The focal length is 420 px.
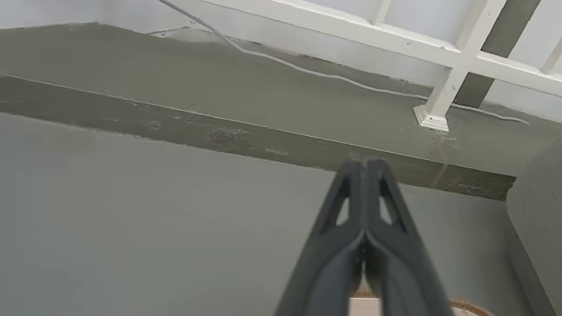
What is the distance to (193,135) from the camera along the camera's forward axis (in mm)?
775

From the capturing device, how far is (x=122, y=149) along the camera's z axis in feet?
2.458

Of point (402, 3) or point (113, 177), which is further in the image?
point (402, 3)

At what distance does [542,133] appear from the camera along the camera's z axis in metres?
1.010

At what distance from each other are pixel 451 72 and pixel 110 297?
0.715 meters

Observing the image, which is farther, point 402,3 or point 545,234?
point 402,3

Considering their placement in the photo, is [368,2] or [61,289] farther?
[368,2]

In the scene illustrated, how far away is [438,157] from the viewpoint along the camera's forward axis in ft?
2.652

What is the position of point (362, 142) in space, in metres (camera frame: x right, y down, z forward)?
(0.159, -0.031, 0.794)

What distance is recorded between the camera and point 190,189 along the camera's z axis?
0.714 metres

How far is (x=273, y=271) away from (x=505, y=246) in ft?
1.522

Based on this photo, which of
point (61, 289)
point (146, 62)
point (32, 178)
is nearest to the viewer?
point (61, 289)

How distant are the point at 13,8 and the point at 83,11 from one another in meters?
0.122

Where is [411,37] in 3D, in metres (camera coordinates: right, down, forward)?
(0.251, -0.236, 0.773)

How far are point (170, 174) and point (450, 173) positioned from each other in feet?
1.757

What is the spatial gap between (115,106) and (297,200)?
34.8cm

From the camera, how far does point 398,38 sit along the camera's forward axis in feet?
2.529

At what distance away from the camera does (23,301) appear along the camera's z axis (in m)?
0.535

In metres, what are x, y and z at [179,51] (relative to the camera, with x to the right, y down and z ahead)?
(-0.209, -0.223, 0.900)

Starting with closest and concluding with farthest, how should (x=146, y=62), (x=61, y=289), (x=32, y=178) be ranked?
(x=61, y=289) < (x=32, y=178) < (x=146, y=62)

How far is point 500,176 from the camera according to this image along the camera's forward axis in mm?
812

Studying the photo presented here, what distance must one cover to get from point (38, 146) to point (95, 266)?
0.835ft

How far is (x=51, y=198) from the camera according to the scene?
653 millimetres
